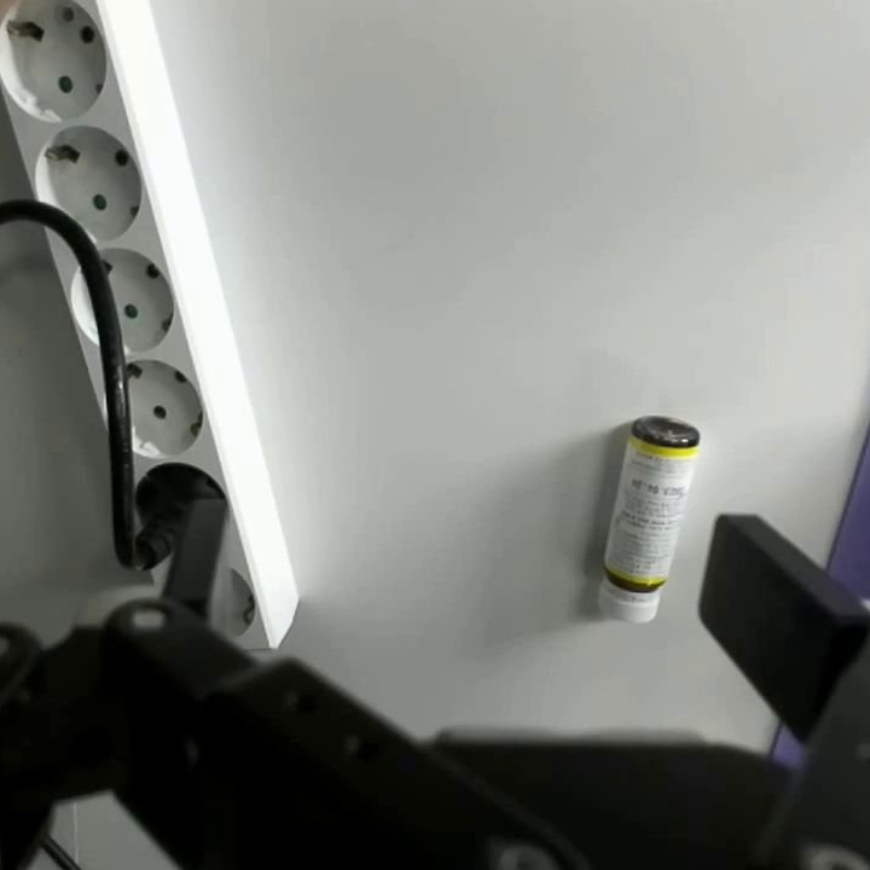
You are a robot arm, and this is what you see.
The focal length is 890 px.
**Question:** Quick question, how long is the small cylindrical bottle seen at (663,439)? Report lengths in cm. A rough figure will do. Return JSON.
**Answer:** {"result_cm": 8}

